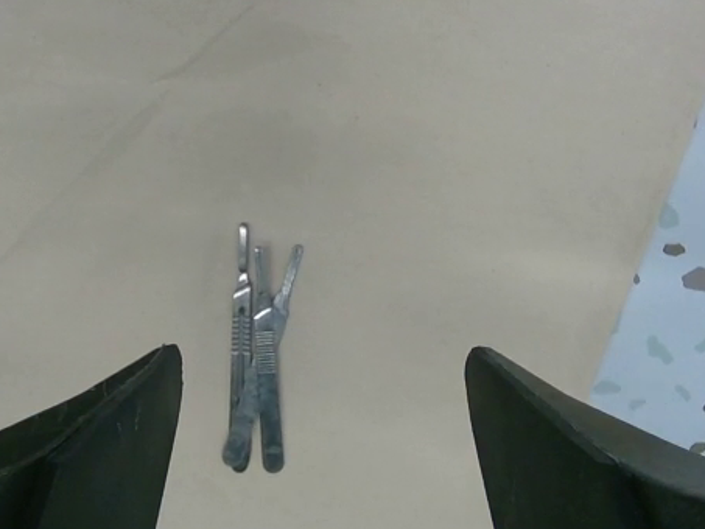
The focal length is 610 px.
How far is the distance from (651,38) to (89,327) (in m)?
0.289

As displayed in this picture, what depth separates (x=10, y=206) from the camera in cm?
28.2

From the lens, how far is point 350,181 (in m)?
0.280

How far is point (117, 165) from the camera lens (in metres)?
0.277

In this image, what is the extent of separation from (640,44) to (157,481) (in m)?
0.256

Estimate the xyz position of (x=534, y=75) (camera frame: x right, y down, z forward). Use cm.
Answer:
(7.8, -8.1, 26.8)

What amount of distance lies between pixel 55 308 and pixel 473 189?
210mm

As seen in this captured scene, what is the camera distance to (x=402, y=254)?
290mm

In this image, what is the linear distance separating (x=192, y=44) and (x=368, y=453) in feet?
0.709

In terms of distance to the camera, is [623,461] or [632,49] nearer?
[623,461]

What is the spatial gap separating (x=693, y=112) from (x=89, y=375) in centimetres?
31.1

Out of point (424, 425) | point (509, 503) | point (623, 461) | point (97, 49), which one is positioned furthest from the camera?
point (424, 425)

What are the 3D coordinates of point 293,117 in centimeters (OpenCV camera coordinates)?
(-2.6, -6.5, 27.2)

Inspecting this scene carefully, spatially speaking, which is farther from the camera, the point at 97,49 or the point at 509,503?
the point at 97,49

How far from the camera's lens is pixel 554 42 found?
0.265 meters

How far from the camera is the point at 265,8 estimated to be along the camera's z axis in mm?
260

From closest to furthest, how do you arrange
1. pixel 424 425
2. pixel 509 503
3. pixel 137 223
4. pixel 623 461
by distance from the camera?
pixel 623 461 → pixel 509 503 → pixel 137 223 → pixel 424 425

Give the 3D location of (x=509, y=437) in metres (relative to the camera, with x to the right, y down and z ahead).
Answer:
(0.029, 0.032, 0.114)

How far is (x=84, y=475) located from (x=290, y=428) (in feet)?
0.767

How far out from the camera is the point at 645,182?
0.282 metres

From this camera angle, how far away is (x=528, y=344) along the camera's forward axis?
30.3 centimetres

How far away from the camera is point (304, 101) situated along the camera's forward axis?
0.887ft
